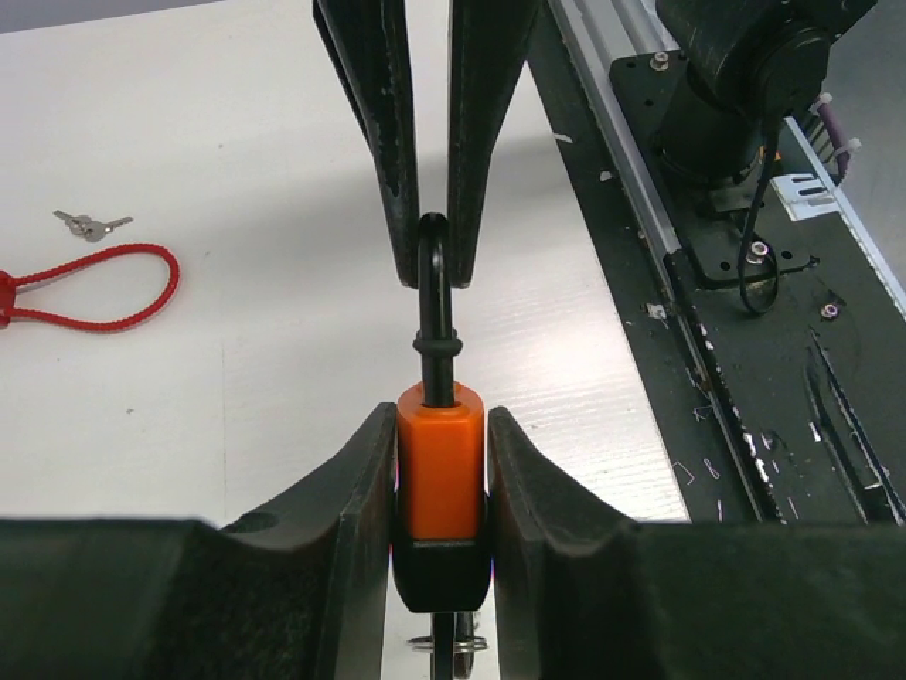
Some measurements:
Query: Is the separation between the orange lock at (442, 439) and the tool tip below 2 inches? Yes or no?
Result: Yes.
